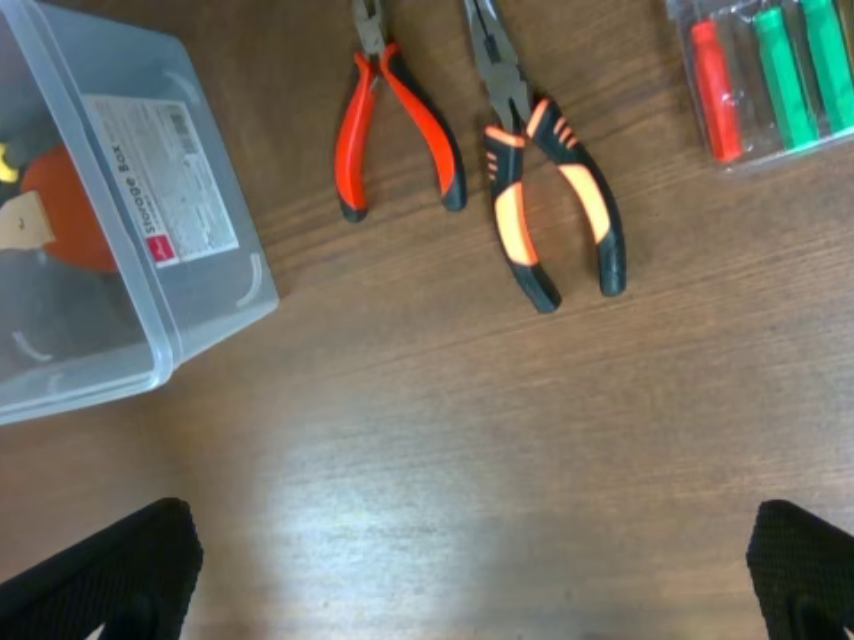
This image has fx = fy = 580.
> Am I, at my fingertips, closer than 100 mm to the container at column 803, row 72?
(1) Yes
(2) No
2
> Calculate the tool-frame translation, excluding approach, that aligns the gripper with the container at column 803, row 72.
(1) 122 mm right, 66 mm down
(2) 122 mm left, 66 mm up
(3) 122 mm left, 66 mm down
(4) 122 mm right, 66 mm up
4
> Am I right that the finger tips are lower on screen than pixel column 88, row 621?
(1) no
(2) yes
1
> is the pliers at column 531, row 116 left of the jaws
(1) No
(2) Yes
1
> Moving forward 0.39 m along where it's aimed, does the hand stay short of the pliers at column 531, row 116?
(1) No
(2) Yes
1
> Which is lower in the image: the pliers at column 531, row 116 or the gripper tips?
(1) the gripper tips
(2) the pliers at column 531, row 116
1
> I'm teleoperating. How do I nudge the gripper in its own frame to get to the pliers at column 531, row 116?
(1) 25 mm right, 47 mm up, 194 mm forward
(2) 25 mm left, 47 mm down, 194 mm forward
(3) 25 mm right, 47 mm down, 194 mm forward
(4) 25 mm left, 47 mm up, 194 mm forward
1
